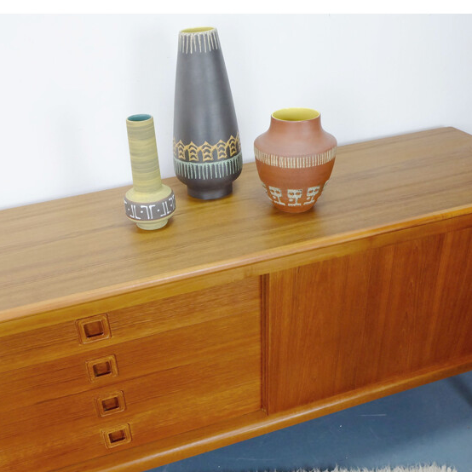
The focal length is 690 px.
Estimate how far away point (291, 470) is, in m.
1.447
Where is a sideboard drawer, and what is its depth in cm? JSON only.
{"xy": [82, 339], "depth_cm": 113.7}
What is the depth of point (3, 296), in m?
1.095
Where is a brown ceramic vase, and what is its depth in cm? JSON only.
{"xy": [295, 158], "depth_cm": 116.4}
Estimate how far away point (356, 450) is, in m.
1.471
